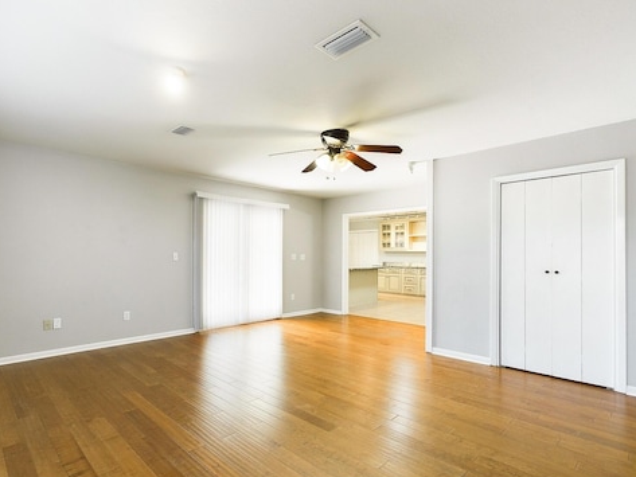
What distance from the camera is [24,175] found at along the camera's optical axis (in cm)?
363

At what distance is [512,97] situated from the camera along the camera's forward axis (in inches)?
116

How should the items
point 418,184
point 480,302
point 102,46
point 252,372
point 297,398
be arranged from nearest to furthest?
point 102,46, point 297,398, point 252,372, point 480,302, point 418,184

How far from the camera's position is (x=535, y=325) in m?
4.11

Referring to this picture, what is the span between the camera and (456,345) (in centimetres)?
455

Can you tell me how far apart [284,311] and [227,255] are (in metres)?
1.85

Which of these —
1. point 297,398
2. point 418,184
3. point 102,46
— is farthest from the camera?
point 418,184

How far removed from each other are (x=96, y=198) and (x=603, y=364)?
19.3 feet

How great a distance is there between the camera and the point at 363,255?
11.5 meters

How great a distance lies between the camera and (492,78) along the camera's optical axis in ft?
8.59

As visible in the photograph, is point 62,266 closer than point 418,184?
Yes

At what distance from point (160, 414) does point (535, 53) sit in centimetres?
359

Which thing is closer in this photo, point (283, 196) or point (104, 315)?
point (104, 315)

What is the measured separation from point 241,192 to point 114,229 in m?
2.26

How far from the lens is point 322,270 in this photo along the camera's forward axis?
775 centimetres

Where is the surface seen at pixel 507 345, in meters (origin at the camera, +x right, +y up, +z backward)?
(2.08, -1.21, -4.26)

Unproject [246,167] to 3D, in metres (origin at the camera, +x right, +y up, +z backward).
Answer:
(-1.05, 1.02, -4.87)

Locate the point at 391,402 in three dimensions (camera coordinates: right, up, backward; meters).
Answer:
(0.59, -1.40, -3.09)

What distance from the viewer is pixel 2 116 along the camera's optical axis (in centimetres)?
282

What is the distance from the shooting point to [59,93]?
2.47 meters

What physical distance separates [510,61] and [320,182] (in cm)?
374

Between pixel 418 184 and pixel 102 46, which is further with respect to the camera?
pixel 418 184

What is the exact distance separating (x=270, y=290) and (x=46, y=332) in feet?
11.8
